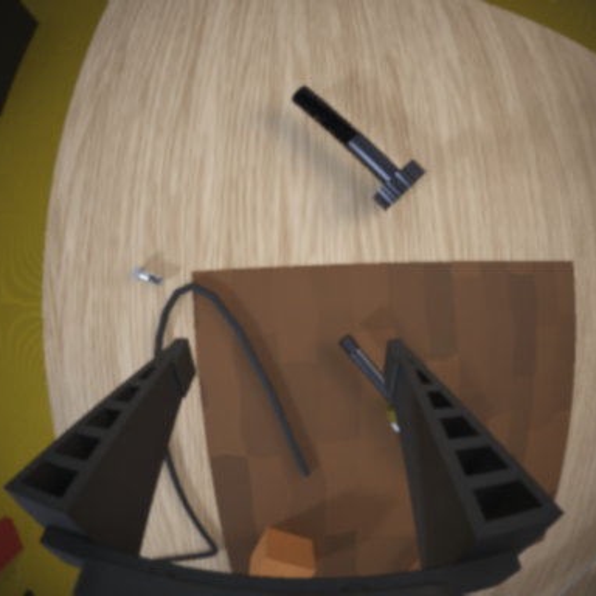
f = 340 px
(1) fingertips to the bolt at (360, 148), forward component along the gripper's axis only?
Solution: 118 millimeters
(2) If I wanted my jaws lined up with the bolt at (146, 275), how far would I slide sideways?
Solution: 99 millimeters left
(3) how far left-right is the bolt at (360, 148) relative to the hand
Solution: 40 millimeters right
